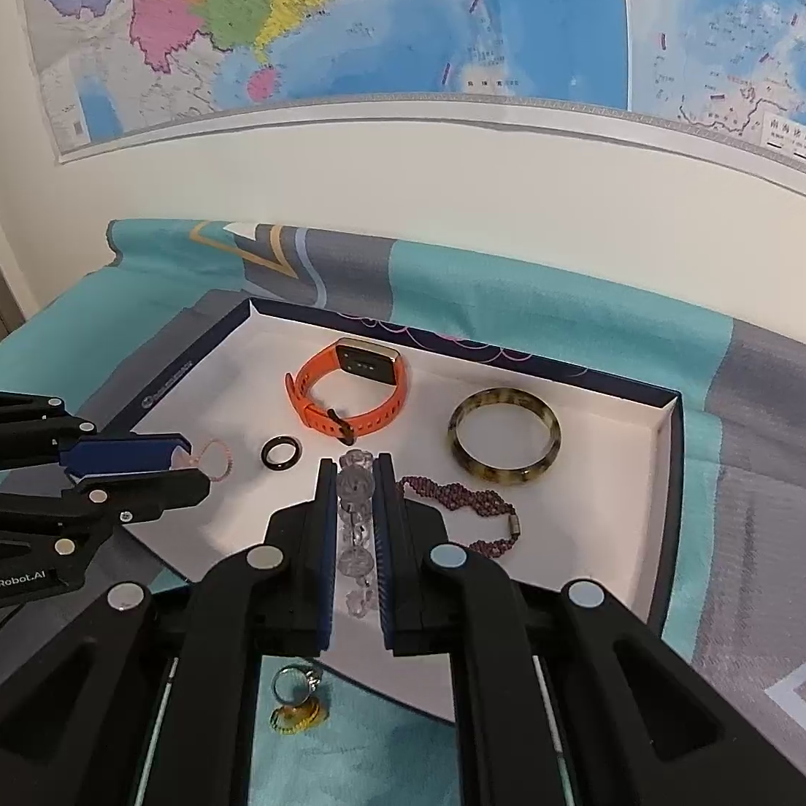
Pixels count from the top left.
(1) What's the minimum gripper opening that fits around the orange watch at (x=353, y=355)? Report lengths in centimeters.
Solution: It measures about 6.7 cm.
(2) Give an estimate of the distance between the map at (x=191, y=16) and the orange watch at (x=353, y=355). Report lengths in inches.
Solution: Around 13.5 in, point to point.
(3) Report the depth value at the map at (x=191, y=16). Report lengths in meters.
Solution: Looks like 0.297 m.
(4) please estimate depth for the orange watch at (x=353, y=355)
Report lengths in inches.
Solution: Around 10.8 in.
